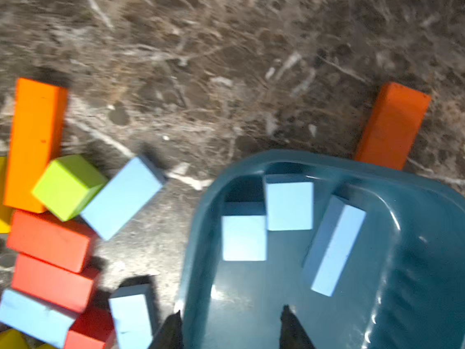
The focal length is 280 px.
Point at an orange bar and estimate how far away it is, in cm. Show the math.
Location: (39, 109)
Endpoints: (24, 209), (43, 83)
Apparent span = √((43 − 24)² + (209 − 83)²) = 127 px
Real span ≈ 8.8 cm
Depth = focal length × real span / apparent span = 280 × 8.8 / 127 = 19.4 cm
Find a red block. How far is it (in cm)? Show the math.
Location: (91, 332)
Endpoints: (68, 333), (109, 348)
Apparent span = √((109 − 68)² + (348 − 333)²) = 44 px
Real span ≈ 3.2 cm
Depth = focal length × real span / apparent span = 280 × 3.2 / 44 = 20.4 cm
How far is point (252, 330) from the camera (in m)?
0.225
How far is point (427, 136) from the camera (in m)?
0.204
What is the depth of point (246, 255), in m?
0.187
